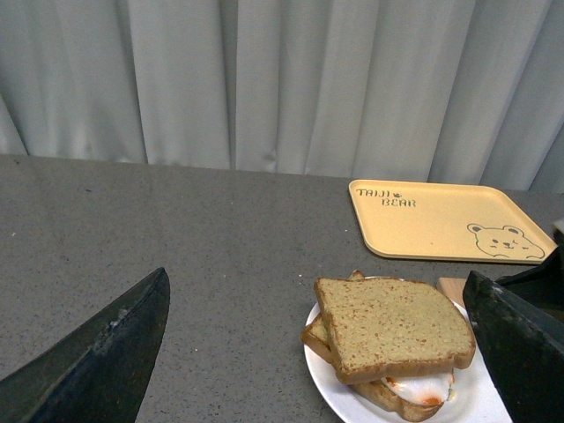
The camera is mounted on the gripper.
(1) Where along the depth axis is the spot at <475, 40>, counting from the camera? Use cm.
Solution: 59.4 cm
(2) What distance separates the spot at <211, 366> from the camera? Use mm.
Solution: 360 mm
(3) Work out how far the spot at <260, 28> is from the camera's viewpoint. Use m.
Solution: 0.573 m
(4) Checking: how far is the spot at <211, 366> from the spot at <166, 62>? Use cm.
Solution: 51.8 cm
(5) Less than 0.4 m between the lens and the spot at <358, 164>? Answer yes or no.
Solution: No
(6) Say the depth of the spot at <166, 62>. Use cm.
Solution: 62.0 cm
